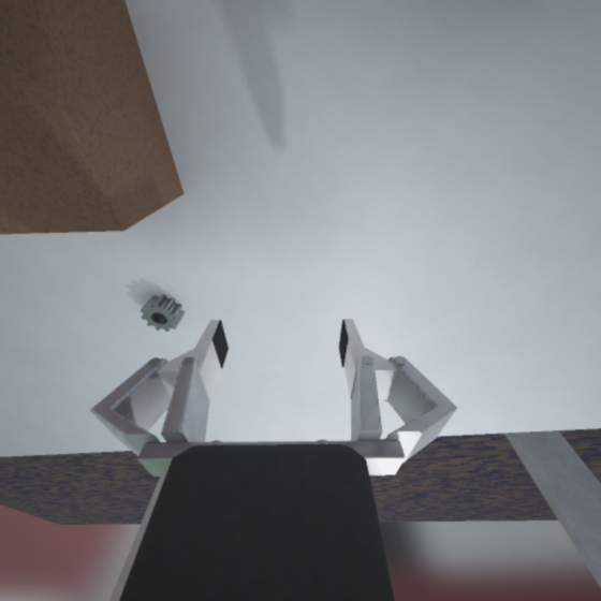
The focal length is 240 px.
Please report the distance between the lens and the gear @ <165, 308>. Report lengths in inches. Just the number.
Answer: 8.1
Depth reading at the point at <219, 387> (inches)? Just the number.
Answer: 11.8
Going by depth from the camera, is the point at <250, 73> the nearer one relative to the box @ <77, 120>?
Answer: Nope.
how far away is the point at <242, 239> from the camera in this shot
Report lengths in inches. Just the number.
Answer: 7.2
Nearer to camera: the point at <211, 160>, or the point at <305, 354>?
Answer: point at <211, 160>
Please report the distance between the lens and the point at <517, 31>. Report lengths in inches. Just the number.
Answer: 4.6
how far away is the point at <184, 165> from the camera in this shot
Report lengths in inches. Just the number.
Answer: 6.1
